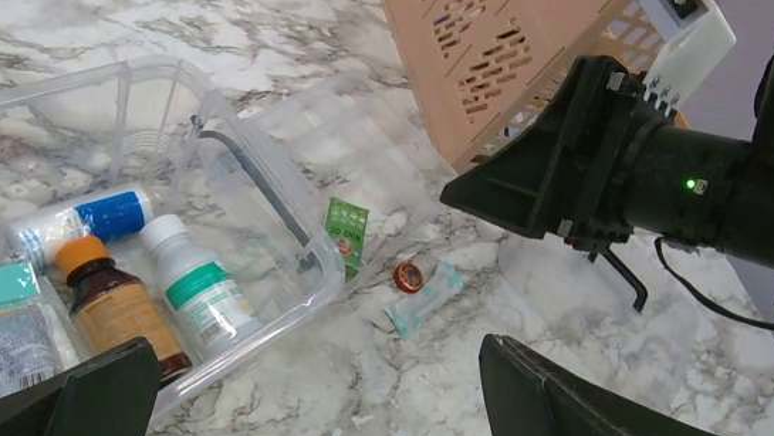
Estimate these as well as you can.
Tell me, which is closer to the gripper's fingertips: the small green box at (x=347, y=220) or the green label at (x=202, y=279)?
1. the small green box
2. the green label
2
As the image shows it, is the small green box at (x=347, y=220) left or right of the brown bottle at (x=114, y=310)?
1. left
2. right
2
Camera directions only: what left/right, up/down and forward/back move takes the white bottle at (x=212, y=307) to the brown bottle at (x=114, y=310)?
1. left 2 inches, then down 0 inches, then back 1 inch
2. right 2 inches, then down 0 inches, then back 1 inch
1
